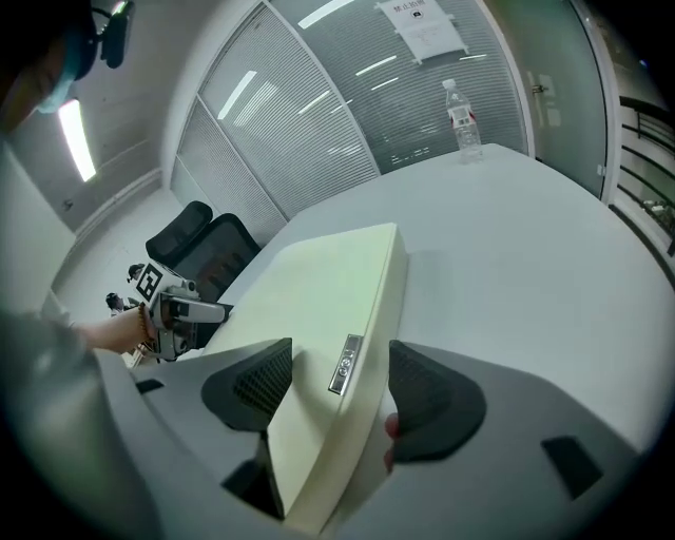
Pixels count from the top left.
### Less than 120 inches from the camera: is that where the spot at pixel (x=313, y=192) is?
yes

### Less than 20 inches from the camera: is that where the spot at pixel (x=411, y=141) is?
no

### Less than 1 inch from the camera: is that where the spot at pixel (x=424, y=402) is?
no

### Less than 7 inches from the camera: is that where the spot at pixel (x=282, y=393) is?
yes

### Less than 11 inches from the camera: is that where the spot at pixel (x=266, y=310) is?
yes

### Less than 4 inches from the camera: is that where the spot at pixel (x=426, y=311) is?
no

